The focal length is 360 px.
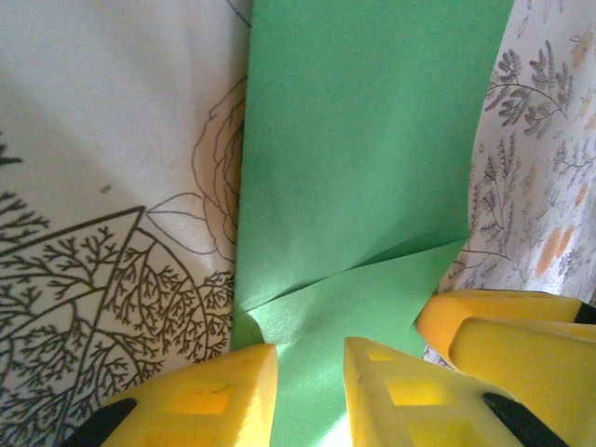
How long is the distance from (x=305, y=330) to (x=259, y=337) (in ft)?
0.052

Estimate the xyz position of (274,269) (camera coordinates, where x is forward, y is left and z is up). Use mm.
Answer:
(83, 6, -10)

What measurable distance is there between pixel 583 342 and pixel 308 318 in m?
0.067

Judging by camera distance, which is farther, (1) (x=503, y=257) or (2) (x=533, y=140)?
(1) (x=503, y=257)

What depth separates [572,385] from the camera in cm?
8.6

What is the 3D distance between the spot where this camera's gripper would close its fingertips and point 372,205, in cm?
4.4

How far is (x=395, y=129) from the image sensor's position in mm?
96

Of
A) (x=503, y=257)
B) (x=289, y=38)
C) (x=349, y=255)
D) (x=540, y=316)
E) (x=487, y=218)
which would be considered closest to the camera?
(x=289, y=38)

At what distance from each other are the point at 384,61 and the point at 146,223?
64 mm

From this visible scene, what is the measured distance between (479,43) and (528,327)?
0.279 ft

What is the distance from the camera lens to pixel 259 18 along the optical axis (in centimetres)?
6.3

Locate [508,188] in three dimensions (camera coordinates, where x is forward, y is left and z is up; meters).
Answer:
(0.167, -0.096, 0.017)

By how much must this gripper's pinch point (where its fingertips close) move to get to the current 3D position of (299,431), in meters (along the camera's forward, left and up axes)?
(0.019, 0.002, -0.031)

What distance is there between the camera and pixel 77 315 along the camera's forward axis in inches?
2.30

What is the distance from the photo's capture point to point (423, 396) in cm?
7.1

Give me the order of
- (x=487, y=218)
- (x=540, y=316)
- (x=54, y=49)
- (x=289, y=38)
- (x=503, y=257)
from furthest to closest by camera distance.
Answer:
(x=503, y=257) → (x=487, y=218) → (x=540, y=316) → (x=289, y=38) → (x=54, y=49)

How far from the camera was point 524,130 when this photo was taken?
15.8cm

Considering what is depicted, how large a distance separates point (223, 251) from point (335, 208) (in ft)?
0.102

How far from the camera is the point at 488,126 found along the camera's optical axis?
0.133 metres

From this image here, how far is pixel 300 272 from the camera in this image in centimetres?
9.0

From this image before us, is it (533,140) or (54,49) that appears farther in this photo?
(533,140)

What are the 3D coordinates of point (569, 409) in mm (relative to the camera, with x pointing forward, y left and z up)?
(85, -64, -44)

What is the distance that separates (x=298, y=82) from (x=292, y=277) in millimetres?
44

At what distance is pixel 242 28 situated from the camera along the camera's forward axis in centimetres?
6.1

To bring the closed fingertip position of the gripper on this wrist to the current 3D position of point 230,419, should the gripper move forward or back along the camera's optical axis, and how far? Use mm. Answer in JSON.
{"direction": "back", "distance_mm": 36}

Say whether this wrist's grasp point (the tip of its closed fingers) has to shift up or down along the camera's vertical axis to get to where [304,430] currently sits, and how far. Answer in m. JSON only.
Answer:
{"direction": "down", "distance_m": 0.031}

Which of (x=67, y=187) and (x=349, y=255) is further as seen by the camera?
(x=349, y=255)
